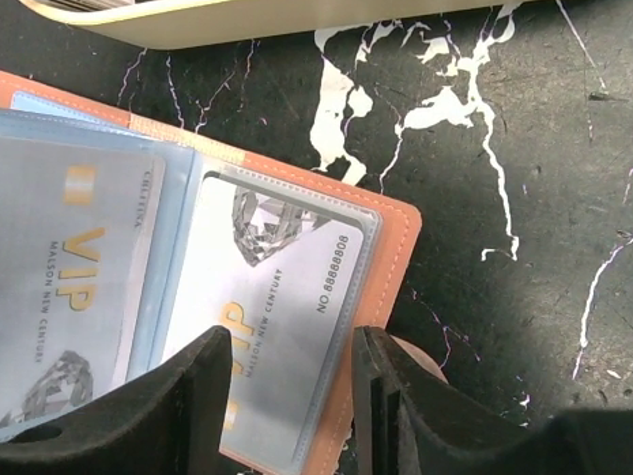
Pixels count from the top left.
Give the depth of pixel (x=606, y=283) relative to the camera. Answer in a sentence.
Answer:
The distance from the camera to pixel (x=606, y=283) is 0.147 meters.
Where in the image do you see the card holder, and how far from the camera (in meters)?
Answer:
(x=396, y=236), 0.158 meters
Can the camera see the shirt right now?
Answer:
No.
